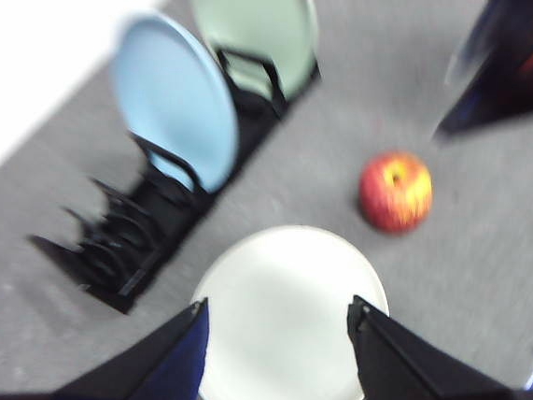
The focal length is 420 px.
The apple seen at (396, 191) has a width of 7.0 cm.
Taking depth into account, the apple seen at (396, 191) and the yellow plate seen at (287, 346) are 18.3 cm apart.
From the lens, the apple seen at (396, 191) is about 40.1 cm away.
The z-distance from the camera to the yellow plate seen at (287, 346) is 41.6 cm.
